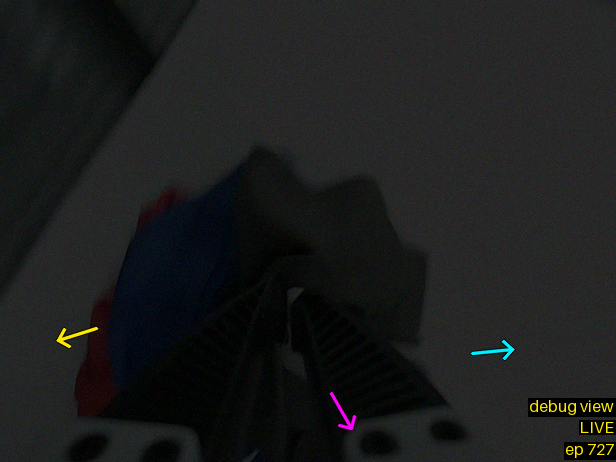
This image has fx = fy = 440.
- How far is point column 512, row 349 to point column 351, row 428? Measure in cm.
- 25.2 centimetres
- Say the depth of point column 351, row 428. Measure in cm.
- 7.5 centimetres
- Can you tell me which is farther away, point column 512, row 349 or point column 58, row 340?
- Point column 58, row 340
